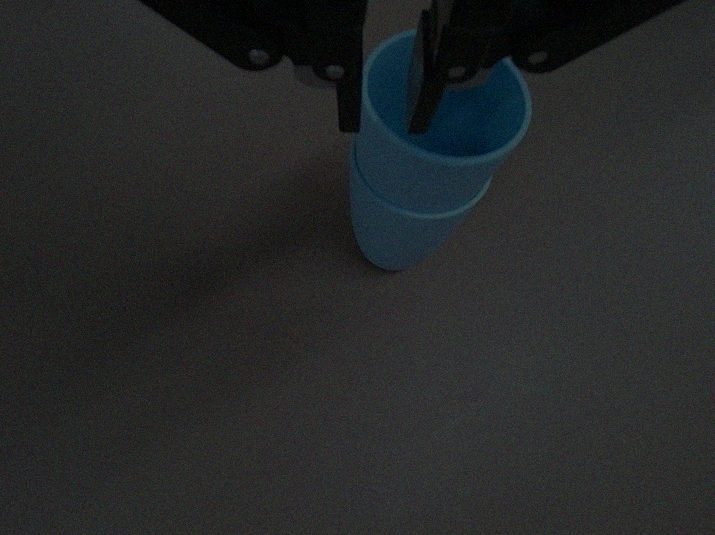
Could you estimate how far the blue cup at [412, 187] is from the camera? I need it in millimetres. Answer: 188 millimetres
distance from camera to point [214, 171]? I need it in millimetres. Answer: 351 millimetres
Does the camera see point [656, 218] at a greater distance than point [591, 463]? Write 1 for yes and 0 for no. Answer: 1
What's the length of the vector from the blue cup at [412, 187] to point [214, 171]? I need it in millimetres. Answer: 216 millimetres
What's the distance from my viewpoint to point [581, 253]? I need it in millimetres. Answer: 356 millimetres
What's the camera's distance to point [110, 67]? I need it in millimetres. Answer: 370 millimetres
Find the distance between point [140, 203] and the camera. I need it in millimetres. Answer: 339 millimetres
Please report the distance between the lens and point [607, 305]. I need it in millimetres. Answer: 346 millimetres
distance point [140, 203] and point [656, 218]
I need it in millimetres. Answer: 410 millimetres
